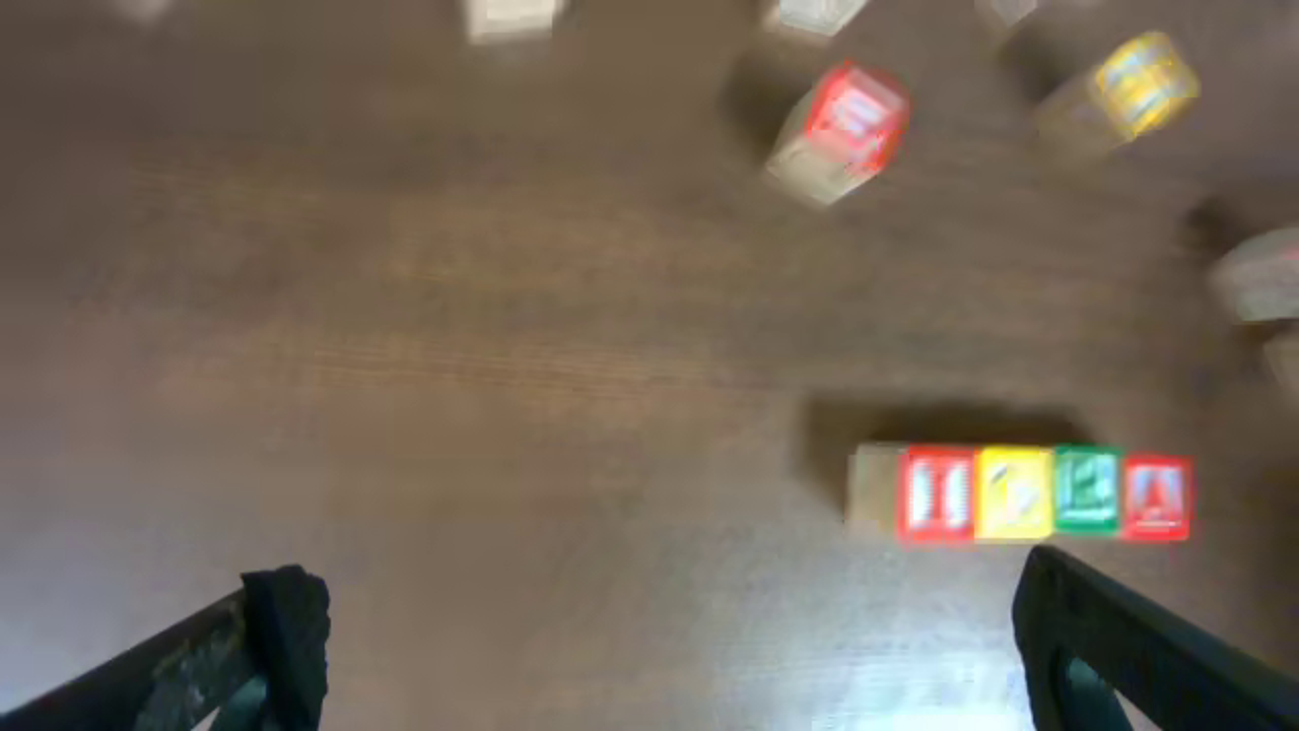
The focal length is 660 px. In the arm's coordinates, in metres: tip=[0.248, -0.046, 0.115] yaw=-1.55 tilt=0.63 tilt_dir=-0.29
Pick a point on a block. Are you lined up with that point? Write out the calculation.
Block: pixel (1088, 490)
Spot straight below the gripper: (561, 520)
Error right in the picture ≈ 0.183 m
Error up in the picture ≈ 0.012 m
Picture right, in the arm's axes = (cos(yaw), sin(yaw)) = (cos(-1.55), sin(-1.55)) = (0.021, -1.000)
Picture up, in the arm's axes = (-sin(yaw), cos(yaw)) = (1.000, 0.021)
Move = error right * picture right + error up * picture up = 0.183 * (0.021, -1.000) + 0.012 * (1.000, 0.021) = (0.016, -0.183) m
New position = tip + move = (0.248, -0.046) + (0.016, -0.183) = (0.264, -0.229) m
Distance to move = sqrt(0.016^2 + (-0.183)^2) = 0.184 m
Lined up (within 0.02 m)? 0.184 >= 0.02, so no
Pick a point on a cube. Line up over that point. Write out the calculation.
Cube: pixel (1157, 476)
Spot straight below the gripper: (561, 520)
Error right in the picture ≈ 0.215 m
Error up in the picture ≈ 0.018 m
Picture right, in the arm's axes = (cos(yaw), sin(yaw)) = (cos(-1.55), sin(-1.55)) = (0.021, -1.000)
Picture up, in the arm's axes = (-sin(yaw), cos(yaw)) = (1.000, 0.021)
Move = error right * picture right + error up * picture up = 0.215 * (0.021, -1.000) + 0.018 * (1.000, 0.021) = (0.023, -0.215) m
New position = tip + move = (0.248, -0.046) + (0.023, -0.215) = (0.271, -0.261) m
Distance to move = sqrt(0.023^2 + (-0.215)^2) = 0.216 m
Lined up to begin with (within 0.02 m)? 0.216 >= 0.02, so no
